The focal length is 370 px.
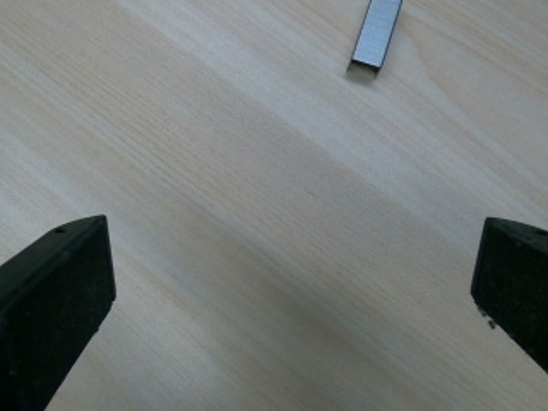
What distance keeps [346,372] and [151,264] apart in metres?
0.085

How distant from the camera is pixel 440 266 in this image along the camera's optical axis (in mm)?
146

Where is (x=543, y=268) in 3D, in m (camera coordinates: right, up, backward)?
(0.051, -0.012, -0.072)

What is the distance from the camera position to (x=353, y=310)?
0.143 meters

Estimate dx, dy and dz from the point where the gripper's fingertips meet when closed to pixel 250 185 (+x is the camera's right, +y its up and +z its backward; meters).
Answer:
(-0.014, 0.014, -0.037)

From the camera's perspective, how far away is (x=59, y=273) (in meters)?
0.065

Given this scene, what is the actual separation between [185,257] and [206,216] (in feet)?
0.059

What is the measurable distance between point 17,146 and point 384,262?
0.516 ft

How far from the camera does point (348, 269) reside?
14.5 cm

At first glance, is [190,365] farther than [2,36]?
No

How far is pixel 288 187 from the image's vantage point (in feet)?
0.492

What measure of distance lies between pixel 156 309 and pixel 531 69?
0.599ft

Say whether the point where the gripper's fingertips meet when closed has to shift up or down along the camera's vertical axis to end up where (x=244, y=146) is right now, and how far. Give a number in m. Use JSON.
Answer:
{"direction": "up", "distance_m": 0.031}

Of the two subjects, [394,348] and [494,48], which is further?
[494,48]

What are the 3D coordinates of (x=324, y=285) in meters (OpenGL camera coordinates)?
(0.019, -0.031, -0.144)

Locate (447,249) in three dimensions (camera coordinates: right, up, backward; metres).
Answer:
(0.067, -0.017, -0.147)

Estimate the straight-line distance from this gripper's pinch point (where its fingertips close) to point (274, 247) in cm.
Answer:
3.5

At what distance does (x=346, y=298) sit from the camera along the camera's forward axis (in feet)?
0.470

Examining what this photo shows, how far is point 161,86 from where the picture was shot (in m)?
0.156

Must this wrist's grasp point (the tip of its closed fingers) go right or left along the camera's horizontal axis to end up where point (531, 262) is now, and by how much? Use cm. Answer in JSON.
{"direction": "right", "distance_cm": 4.6}

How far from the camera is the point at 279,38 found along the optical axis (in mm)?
160

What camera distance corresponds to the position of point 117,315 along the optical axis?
0.141m

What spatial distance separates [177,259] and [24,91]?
99mm

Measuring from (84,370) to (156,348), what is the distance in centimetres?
2.8
